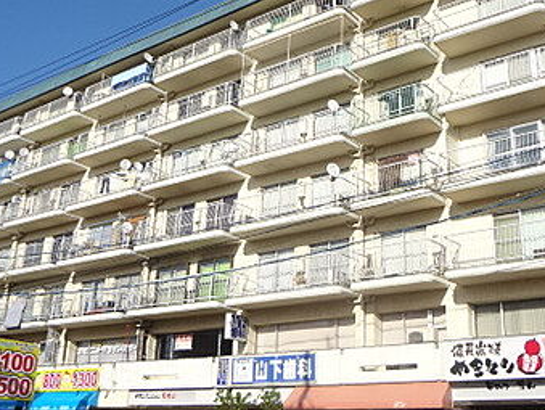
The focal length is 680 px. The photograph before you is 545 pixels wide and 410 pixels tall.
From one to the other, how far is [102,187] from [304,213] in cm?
1609

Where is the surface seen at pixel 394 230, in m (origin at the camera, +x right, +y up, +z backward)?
(4.95, -1.03, -27.49)

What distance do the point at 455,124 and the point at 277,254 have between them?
9.90 metres

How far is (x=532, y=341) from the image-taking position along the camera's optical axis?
2104cm

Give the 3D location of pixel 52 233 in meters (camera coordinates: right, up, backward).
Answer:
(-13.39, -1.71, -42.64)

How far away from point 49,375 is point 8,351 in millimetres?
13020

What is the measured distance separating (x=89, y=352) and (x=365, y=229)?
18.2 m

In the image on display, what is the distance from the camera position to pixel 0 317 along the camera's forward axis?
42469 millimetres

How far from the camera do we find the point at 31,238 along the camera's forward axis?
43.8m

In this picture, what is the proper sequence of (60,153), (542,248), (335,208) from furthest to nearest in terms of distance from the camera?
(60,153), (335,208), (542,248)

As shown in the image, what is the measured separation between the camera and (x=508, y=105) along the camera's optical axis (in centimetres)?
2481

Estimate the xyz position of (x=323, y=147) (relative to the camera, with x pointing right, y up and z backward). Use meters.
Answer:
(2.22, 2.50, -29.19)

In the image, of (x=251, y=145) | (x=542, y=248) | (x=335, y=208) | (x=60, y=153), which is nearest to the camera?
(x=542, y=248)

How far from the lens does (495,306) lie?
2445 centimetres

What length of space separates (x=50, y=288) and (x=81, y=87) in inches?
505

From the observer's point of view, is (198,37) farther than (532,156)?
Yes

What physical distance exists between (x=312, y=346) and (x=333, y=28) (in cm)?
1426

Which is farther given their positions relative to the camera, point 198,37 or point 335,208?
point 198,37

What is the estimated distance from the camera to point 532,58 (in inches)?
969

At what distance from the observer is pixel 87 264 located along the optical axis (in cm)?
3830

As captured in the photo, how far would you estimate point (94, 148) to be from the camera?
39211 mm

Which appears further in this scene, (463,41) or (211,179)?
(211,179)

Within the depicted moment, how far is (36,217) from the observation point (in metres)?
41.2
